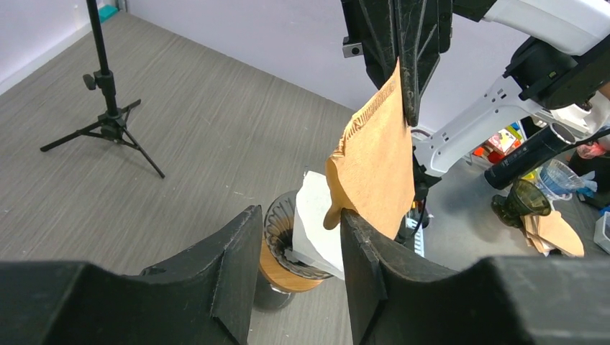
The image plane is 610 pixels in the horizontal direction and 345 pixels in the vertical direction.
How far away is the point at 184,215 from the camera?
1.708 ft

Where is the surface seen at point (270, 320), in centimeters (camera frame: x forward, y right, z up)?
(47.3, -5.2, -22.4)

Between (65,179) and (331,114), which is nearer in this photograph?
(65,179)

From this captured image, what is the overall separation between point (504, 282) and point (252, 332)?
0.486 m

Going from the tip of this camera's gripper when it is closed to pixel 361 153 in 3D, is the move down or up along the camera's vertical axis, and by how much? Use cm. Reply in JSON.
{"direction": "up", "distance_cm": 2.7}

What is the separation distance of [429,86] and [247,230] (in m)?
0.807

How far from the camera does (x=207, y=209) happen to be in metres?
0.541

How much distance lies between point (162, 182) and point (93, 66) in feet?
1.028

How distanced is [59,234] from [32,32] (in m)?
0.407

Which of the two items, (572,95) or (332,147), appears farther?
(332,147)

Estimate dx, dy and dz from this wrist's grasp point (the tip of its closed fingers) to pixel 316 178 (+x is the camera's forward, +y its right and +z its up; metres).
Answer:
(0.212, 0.016, 0.013)

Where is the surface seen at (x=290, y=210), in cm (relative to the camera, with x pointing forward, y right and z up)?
(36.7, -1.7, -4.3)

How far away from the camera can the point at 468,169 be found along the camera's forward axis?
2.862 feet

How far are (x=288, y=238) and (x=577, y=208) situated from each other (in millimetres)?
2922

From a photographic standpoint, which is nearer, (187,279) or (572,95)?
(187,279)

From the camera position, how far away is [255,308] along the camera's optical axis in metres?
0.475

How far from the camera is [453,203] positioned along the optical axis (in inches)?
30.25

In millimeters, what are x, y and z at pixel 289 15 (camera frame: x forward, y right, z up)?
(721, -35, 371)

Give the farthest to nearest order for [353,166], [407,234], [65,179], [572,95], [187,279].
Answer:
[407,234] > [65,179] > [572,95] > [353,166] > [187,279]

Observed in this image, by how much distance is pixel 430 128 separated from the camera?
35.25 inches

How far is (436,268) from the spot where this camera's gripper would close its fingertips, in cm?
8.3

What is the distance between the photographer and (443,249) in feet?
2.201

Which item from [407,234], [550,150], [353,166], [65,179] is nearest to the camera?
[353,166]

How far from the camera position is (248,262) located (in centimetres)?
11.3

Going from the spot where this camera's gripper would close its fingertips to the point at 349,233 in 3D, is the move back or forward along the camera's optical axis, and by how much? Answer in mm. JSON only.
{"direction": "back", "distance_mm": 37}

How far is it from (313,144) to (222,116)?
212mm

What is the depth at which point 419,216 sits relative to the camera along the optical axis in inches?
27.49
